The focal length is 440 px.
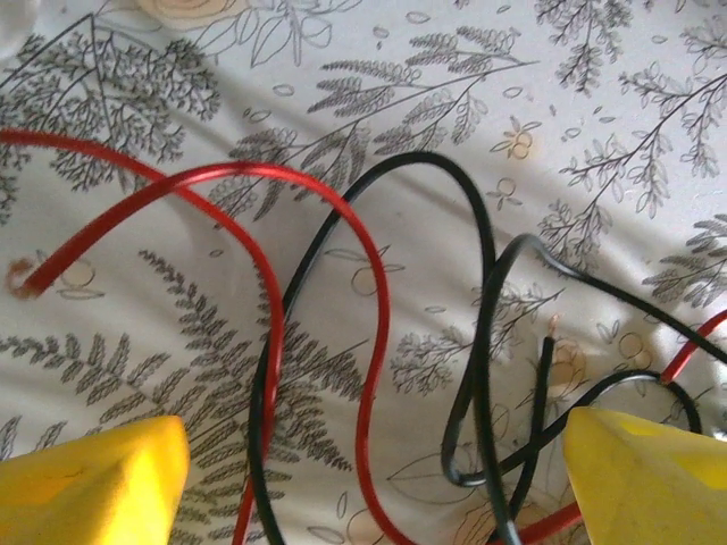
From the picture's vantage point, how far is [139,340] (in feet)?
0.364

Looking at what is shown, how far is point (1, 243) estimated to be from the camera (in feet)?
0.349

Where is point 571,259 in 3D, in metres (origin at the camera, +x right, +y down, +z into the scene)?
(0.064, -0.004, 0.137)

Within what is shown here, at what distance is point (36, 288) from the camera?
10.7 cm

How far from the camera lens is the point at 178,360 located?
0.369ft

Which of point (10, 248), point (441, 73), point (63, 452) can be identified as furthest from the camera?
point (441, 73)

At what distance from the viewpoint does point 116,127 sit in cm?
11.4

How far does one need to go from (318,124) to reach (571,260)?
87mm

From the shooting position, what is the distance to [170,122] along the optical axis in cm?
11.7

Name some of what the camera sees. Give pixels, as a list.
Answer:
- black cable (487,263)
- red cable (383,298)

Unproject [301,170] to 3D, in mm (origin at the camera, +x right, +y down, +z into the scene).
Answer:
(-18, -28, 122)

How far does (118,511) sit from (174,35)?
11.4 centimetres

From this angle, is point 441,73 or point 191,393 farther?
point 441,73

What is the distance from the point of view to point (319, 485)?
11.7cm

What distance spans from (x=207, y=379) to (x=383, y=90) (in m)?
0.094

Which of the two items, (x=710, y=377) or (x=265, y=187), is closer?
(x=265, y=187)

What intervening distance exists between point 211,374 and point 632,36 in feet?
0.562

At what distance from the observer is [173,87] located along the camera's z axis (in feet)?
0.385
